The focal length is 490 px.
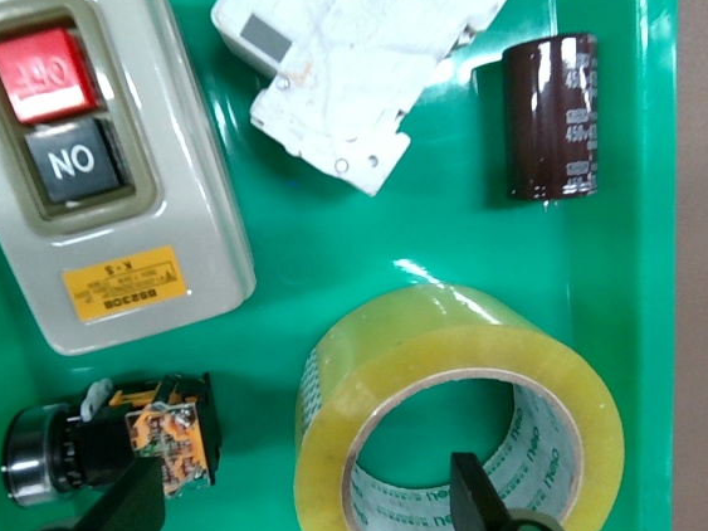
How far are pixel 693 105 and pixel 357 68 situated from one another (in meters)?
0.140

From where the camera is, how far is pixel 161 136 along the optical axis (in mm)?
122

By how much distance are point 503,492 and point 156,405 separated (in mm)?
138

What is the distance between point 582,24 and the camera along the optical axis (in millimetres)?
169

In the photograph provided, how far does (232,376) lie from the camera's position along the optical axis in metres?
0.190

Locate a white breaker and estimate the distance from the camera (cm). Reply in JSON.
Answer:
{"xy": [337, 73], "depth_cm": 13.9}

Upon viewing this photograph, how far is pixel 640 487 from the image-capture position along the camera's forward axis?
193mm

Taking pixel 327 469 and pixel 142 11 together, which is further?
pixel 327 469

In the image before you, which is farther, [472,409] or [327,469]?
[472,409]

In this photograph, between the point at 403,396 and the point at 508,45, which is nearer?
the point at 403,396

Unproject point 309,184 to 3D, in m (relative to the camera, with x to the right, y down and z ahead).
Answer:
(-0.016, -0.029, 0.178)

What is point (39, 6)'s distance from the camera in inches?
4.42

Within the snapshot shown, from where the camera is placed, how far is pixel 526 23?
0.175 meters

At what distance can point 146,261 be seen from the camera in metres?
0.128

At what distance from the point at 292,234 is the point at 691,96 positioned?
0.161m

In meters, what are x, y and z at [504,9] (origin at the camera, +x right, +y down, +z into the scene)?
(0.053, -0.089, 0.173)

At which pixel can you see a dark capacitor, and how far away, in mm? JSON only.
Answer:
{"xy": [550, 118], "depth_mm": 160}

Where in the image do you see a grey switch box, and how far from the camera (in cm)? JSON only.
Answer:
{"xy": [83, 160], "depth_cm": 11.9}

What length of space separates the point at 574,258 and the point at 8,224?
0.189 metres

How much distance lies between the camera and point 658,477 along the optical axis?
0.630ft
